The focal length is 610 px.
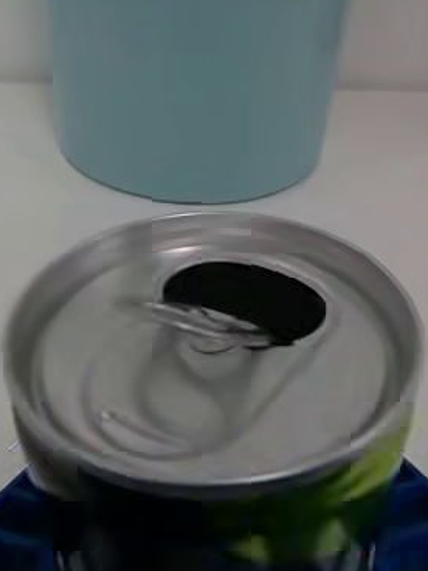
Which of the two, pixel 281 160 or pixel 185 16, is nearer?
pixel 185 16

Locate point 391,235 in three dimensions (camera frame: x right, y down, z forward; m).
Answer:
(0.083, -0.024, 0.282)

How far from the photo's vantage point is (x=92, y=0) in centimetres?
24.6

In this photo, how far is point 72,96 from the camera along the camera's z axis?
287 millimetres

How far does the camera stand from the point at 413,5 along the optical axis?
39.2cm

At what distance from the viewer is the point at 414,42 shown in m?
0.407

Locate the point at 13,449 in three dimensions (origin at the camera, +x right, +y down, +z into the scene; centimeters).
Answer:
(-5.9, 4.8, 18.1)

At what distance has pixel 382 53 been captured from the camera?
0.410m

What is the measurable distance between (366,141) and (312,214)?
97 mm

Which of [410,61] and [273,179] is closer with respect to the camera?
[273,179]

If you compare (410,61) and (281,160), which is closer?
(281,160)

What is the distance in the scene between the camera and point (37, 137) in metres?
0.346

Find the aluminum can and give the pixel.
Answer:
(220, 441)

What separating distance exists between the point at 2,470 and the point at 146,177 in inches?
6.15

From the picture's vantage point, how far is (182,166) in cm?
28.1

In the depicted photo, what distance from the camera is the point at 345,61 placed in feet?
1.349

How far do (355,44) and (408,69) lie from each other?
0.044m

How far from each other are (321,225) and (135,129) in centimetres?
9.7
